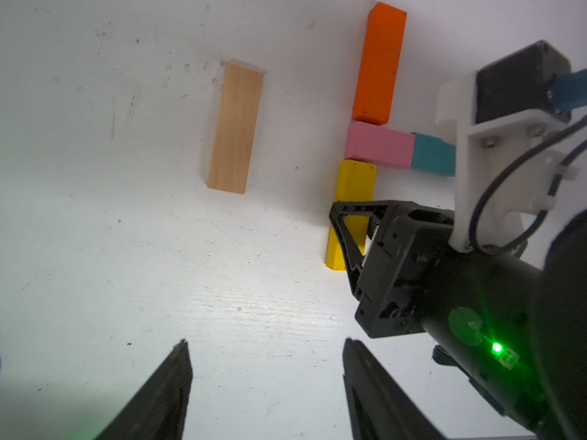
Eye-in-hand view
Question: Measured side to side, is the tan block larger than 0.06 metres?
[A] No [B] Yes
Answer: [A] No

